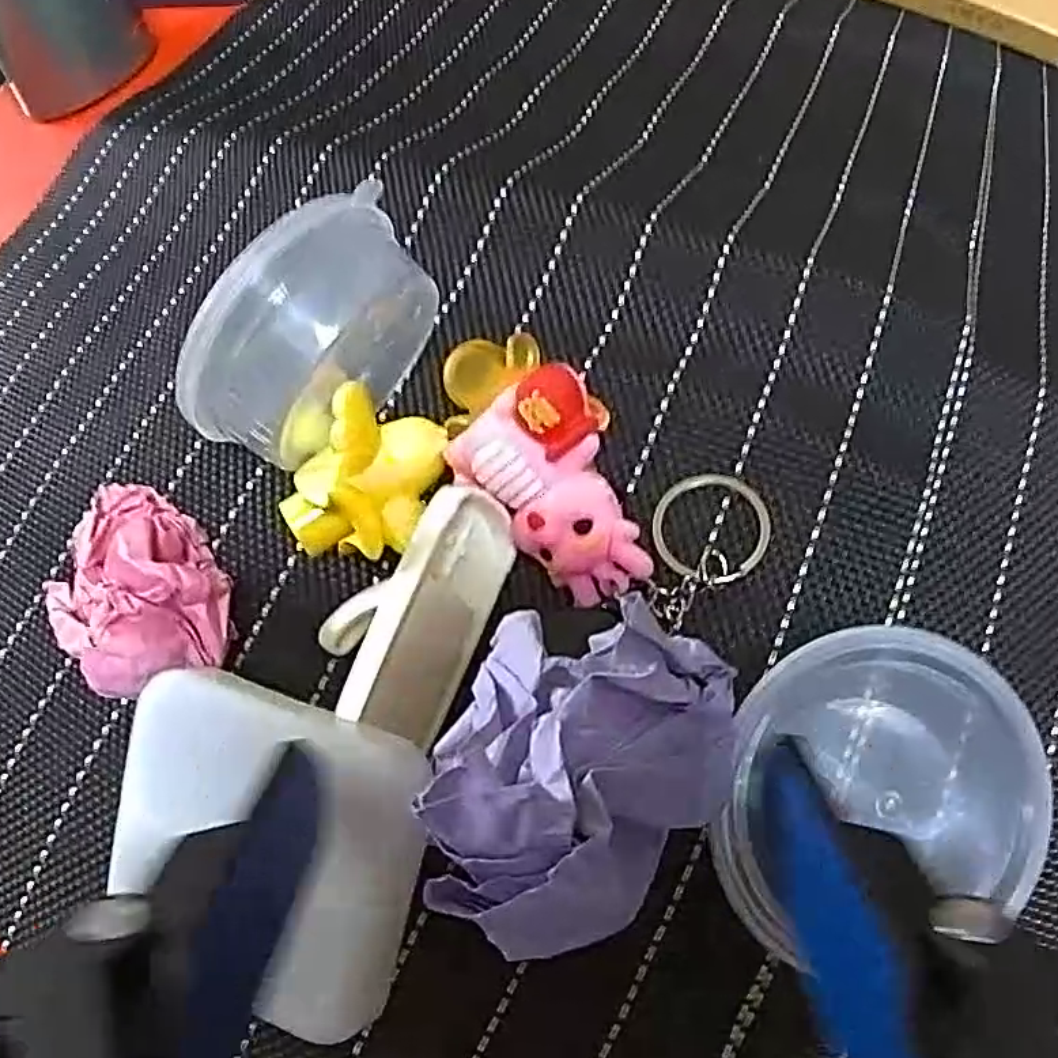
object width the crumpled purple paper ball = 34 mm
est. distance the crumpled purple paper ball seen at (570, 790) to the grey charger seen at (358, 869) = 43 mm
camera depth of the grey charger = 123 mm
